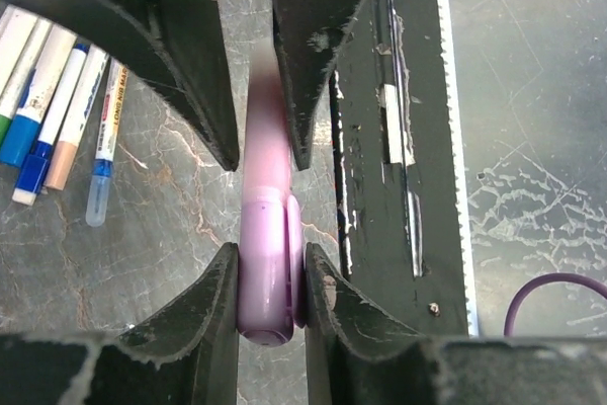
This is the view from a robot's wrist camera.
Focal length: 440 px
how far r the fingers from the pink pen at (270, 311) Roughly 3.2 cm.
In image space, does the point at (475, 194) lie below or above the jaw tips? Above.
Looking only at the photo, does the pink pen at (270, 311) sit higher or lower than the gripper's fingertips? Lower.
